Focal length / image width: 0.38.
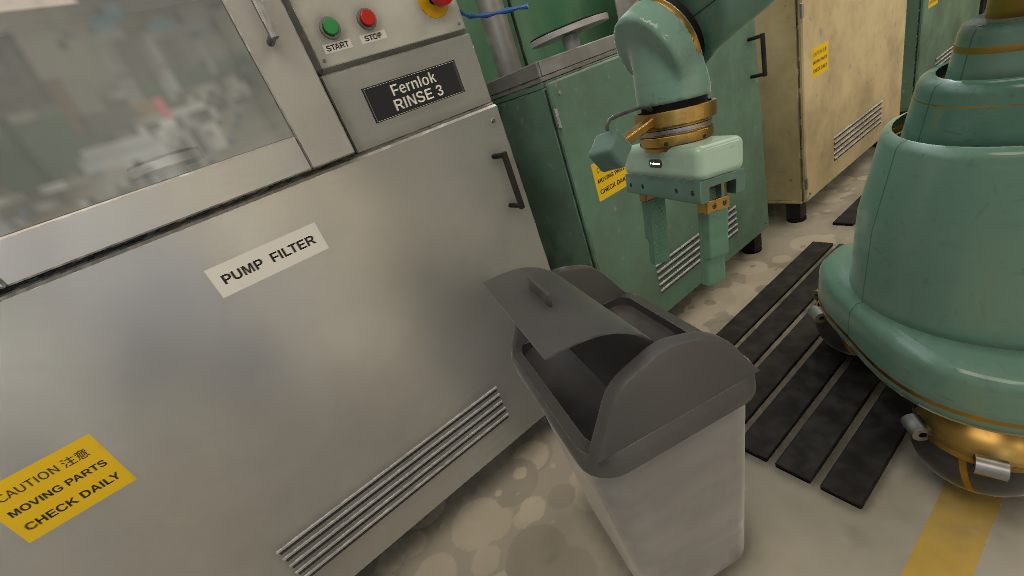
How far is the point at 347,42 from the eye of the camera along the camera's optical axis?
633 millimetres

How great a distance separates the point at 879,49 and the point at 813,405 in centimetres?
159.8

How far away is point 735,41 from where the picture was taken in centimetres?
114.3

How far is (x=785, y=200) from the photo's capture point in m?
1.556

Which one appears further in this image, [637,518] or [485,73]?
[485,73]

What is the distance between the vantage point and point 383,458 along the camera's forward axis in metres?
0.780

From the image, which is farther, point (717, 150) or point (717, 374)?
point (717, 374)

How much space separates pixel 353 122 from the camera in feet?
2.162

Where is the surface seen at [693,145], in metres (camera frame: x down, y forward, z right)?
(-0.118, 0.341, 0.151)

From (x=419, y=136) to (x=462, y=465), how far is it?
67.1 centimetres

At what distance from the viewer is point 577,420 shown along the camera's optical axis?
0.828 m

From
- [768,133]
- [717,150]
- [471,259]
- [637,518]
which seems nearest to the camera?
[717,150]

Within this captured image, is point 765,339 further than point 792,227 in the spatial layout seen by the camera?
No

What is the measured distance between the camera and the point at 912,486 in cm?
69.3

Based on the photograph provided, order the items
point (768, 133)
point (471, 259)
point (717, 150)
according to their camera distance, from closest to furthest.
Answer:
point (717, 150) → point (471, 259) → point (768, 133)

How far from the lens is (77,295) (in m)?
0.508

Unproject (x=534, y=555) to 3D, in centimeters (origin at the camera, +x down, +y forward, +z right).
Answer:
(52.2, 80.2, 4.4)

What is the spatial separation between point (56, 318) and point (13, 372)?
2.96 inches

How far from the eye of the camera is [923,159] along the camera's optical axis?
0.564 metres

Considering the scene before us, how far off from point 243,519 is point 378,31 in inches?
31.97

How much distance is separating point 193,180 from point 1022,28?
103.7 centimetres

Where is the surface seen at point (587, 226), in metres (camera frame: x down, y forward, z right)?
(-0.144, 0.963, 0.177)

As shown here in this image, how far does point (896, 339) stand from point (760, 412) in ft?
1.091
